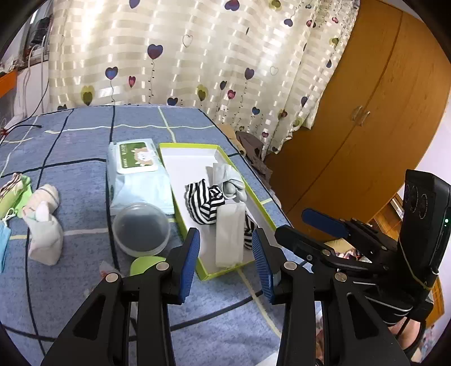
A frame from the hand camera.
> If you nudge a selection box from the round plastic lid at x=141, y=228 to the white tissue pack at x=230, y=236 on this image using arrow keys, do you press right or left?
right
> Which is horizontally closer to the right edge of the image, the white tissue pack at x=230, y=236 or the round plastic lid at x=141, y=228?
the white tissue pack
